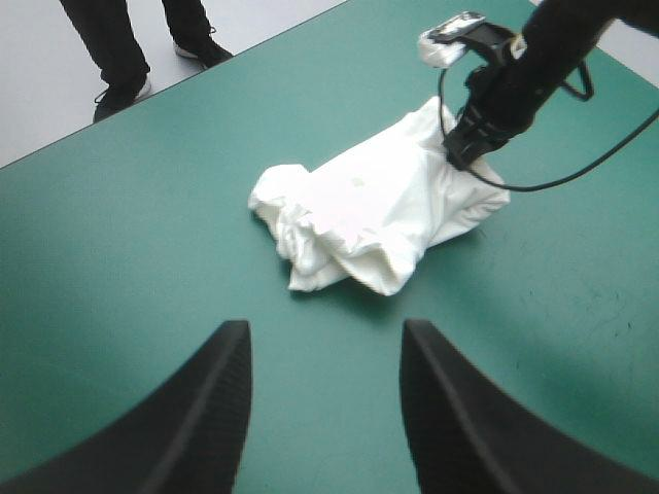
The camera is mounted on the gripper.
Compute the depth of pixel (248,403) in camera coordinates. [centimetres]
11.4 centimetres

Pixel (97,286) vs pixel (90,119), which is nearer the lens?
pixel (97,286)

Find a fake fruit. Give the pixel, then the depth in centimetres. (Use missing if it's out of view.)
missing

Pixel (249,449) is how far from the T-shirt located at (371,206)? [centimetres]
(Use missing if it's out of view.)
24.7 centimetres

